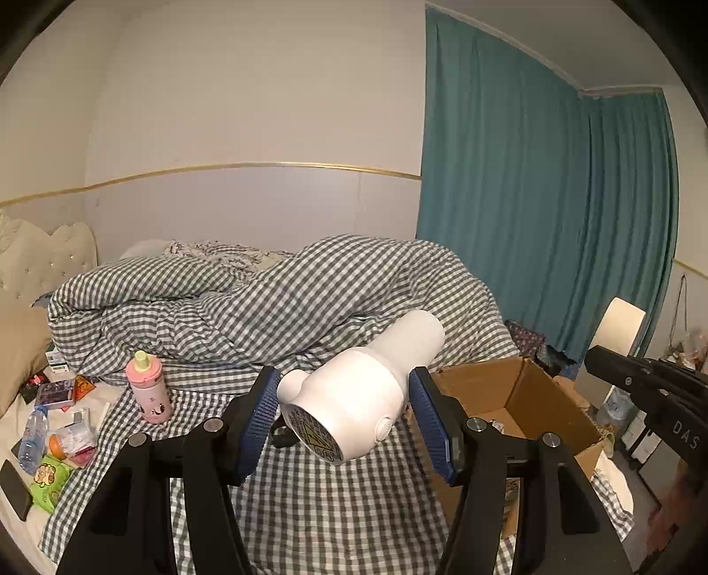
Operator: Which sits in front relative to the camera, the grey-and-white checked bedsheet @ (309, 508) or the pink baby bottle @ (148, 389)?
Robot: the grey-and-white checked bedsheet
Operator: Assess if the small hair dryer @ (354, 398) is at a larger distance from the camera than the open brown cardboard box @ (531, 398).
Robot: no
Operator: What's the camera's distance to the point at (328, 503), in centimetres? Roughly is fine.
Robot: about 35 cm
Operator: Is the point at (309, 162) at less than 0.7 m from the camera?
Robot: no
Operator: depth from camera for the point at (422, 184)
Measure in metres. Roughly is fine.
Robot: about 1.35 m
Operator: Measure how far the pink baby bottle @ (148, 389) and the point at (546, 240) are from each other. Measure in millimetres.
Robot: about 2337 mm
